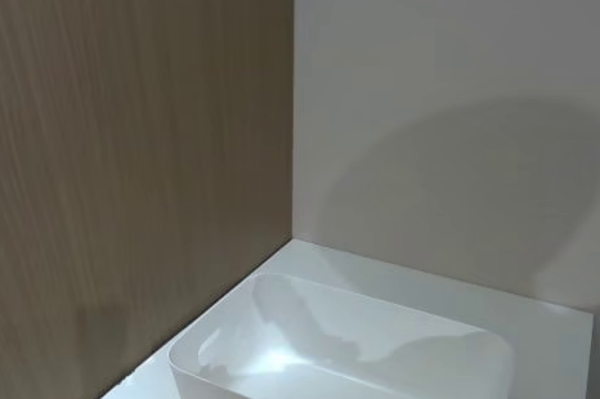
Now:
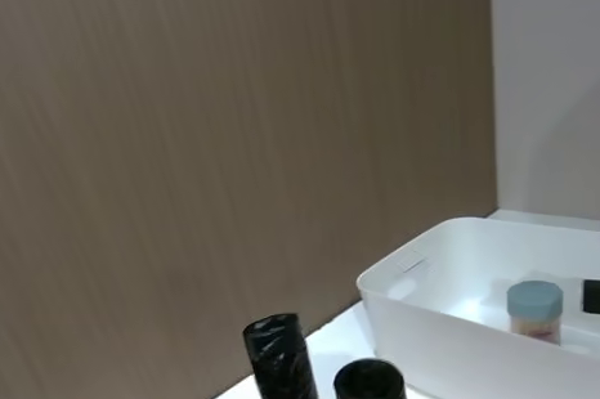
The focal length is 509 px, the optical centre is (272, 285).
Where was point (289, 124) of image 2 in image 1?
[85, 169]
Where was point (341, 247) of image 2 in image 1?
[142, 297]
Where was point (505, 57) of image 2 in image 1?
[302, 100]
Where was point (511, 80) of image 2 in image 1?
[306, 123]
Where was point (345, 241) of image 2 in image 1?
[146, 290]
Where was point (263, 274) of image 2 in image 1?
[53, 340]
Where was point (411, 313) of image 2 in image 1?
[225, 397]
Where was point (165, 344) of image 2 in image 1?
out of view
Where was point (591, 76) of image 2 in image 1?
[374, 134]
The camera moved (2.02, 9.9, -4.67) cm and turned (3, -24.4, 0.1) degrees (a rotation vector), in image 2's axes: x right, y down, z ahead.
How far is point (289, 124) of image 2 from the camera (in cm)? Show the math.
In image 1: (85, 169)
Lens distortion: small
Without the rotation = (85, 169) rotated by (-3, 24.4, -0.1) degrees = (310, 203)
Parallax in y = 203 - 124 = 79 px
Pixels from centre = 203 - 285 = -82 px
Depth = (focal length · move down - pixels from centre · move ahead) / parallax = (509 · 9.9 - (-82) · (-4.67)) / 79 = (5039.1 - 382.94) / 79 = 4656.16 / 79 = 58.9 cm
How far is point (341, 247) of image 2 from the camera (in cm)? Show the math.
In image 1: (142, 297)
Lens distortion: small
Without the rotation = (142, 297) rotated by (-3, 24.4, -0.1) degrees = (362, 324)
Parallax in y = 324 - 247 = 77 px
Pixels from centre = 324 - 285 = 39 px
Depth = (focal length · move down - pixels from centre · move ahead) / parallax = (509 · 9.9 - 39 · (-4.67)) / 77 = (5039.1 - (-182.13)) / 77 = 5221.23 / 77 = 67.8 cm
